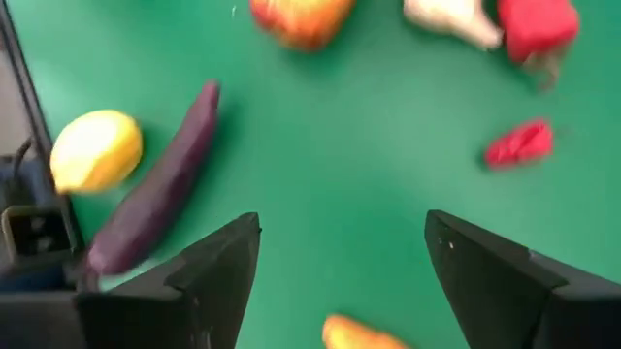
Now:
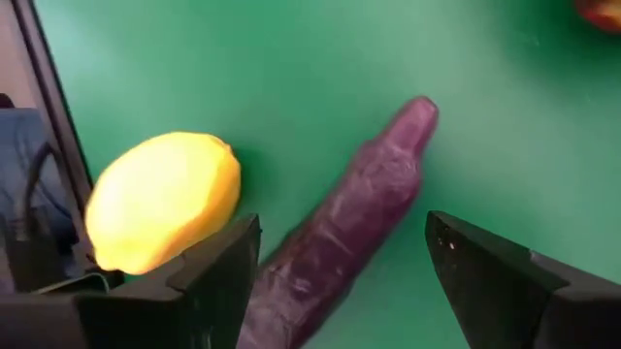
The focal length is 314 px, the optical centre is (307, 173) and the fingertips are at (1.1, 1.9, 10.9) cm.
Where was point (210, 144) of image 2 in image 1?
[116, 115]
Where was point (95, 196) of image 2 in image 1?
[55, 148]
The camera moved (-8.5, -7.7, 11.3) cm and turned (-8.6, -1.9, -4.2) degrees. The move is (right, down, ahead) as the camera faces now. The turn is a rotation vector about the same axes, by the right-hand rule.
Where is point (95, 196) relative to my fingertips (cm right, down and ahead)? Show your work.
Match in image 1: (55, 148)
Lens distortion: small
With the camera's turn undone = (55, 148) rotated by (8.6, 1.9, 4.2) degrees = (69, 83)
Parallax in y = 83 - 196 = -113 px
Pixels from centre = 83 - 173 = -90 px
Depth = (focal length · move down - pixels from centre · move ahead) / parallax = (314 · (-7.7) - (-90) · 11.3) / (-113) = (-2417.8 - (-1017)) / (-113) = -1400.8 / (-113) = 12.4 cm
Right of the camera = (x - centre x) · depth / focal length = (95 - 307) · 12.4 / 314 = -8.4 cm
Down from the camera = (y - centre y) · depth / focal length = (196 - 173) · 12.4 / 314 = 0.9 cm
Offset = (right, down, depth) - fingertips = (-8.4, 0.9, 12.4) - (1.1, 1.9, 10.9) = (-9.5, -1.0, 1.5) cm
Is that point where the fingertips would close? no
